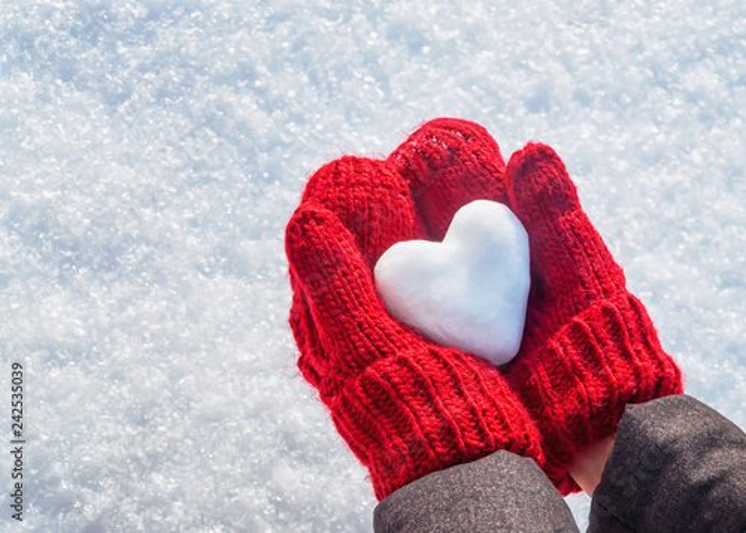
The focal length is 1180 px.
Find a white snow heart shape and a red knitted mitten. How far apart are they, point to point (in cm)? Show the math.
White snow heart shape: at (463, 282), depth ≈ 63.4 cm
Red knitted mitten: at (578, 320), depth ≈ 62.4 cm
Offset across the image ≈ 6.3 cm
Depth offset = 63.4 − 62.4 = 1.0 cm
Distance = √(offset across the image² + depth offset²) = √(6.3² + 1.0²) = 6.4 cm
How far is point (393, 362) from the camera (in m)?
0.604
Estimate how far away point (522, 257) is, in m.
0.645
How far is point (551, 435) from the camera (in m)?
0.618
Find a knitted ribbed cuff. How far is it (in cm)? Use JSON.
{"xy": [430, 415], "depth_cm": 58.7}
